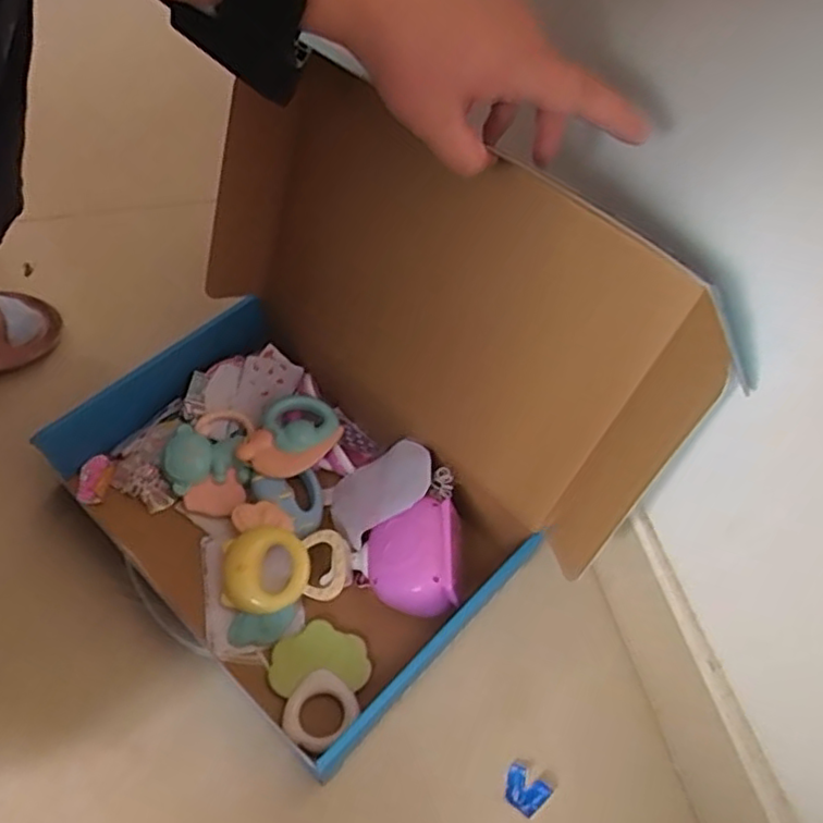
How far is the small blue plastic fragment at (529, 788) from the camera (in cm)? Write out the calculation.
Edges: (508, 769), (547, 801)
Real size ≈ 3.6 cm
Size in pixels = √((547 - 508)² + (801 - 769)²) = 50 px
Focal length ≈ 710 px
Distance = focal length · real size / size in pixels = 710 · 3.6 / 50 = 51.1 cm
